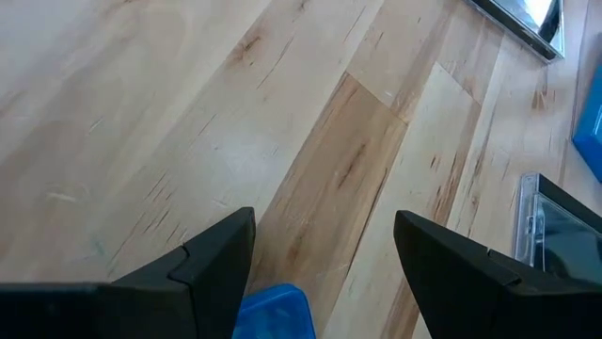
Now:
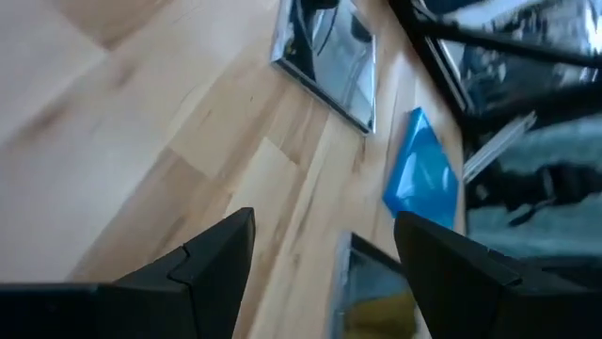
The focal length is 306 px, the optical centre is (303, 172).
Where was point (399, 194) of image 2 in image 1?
[595, 134]
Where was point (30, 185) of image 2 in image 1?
[243, 105]
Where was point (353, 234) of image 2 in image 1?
[540, 175]
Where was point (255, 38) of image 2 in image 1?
out of view
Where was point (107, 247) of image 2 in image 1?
[304, 166]
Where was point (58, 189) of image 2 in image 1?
[263, 109]
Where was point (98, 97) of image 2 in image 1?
[285, 21]
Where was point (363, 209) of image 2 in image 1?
[547, 151]
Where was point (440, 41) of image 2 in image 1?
out of view
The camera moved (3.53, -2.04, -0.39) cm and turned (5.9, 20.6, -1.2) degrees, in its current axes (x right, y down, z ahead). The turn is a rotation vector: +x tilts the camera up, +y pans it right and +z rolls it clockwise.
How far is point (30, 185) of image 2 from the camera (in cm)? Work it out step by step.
In image 1: (243, 105)
Lens distortion: small
Corrected for the turn = (243, 105) rotated by (-5.9, -20.6, 1.2) degrees = (118, 128)
Disparity in x = 118 - 30 = 88 px
Pixels from centre = 118 - 303 = -185 px
Depth = (focal length * move right - pixels from centre * move ahead) / disparity = (306 * 3.53 - (-185) * (-0.39)) / 88 = (1080.18 - 72.15) / 88 = 1008.03 / 88 = 11.5 cm
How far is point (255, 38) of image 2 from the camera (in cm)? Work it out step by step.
In image 1: out of view, so can't triangulate
Estimated depth ~ 21.4 cm
